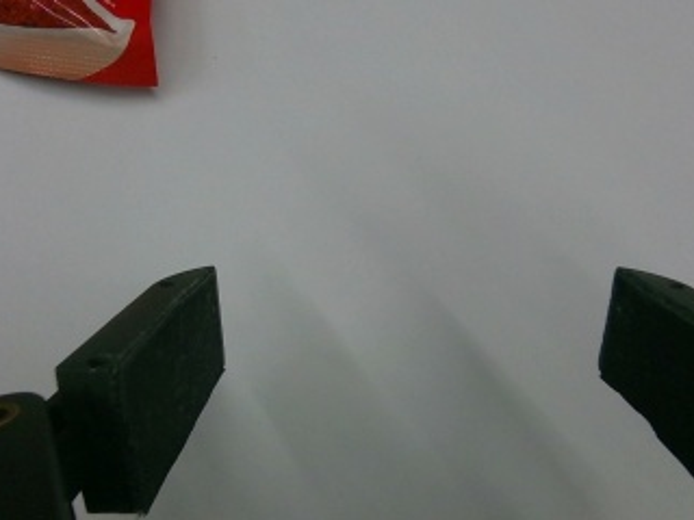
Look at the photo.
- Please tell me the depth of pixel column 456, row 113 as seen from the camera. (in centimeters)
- It's 17.1 cm away.
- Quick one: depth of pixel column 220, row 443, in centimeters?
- Pixel column 220, row 443 sits about 11.0 cm away.
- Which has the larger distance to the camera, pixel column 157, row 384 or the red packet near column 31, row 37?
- It would be the red packet near column 31, row 37.
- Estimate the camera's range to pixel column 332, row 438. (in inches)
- Roughly 4.4 in from the viewpoint.
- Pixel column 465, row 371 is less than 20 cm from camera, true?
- yep
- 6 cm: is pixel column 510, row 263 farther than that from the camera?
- yep
